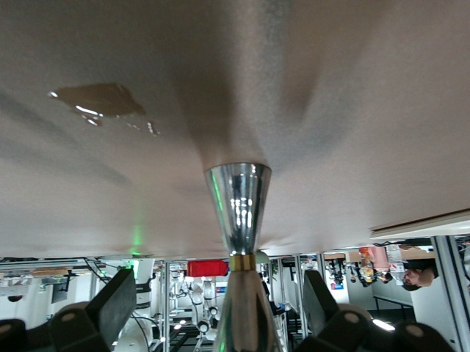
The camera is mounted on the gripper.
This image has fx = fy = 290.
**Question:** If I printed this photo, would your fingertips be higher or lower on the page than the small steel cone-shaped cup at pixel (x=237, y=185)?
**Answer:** In the photo, the fingertips appear lower than the small steel cone-shaped cup at pixel (x=237, y=185).

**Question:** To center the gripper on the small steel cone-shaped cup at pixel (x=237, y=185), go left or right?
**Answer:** Looks like right.

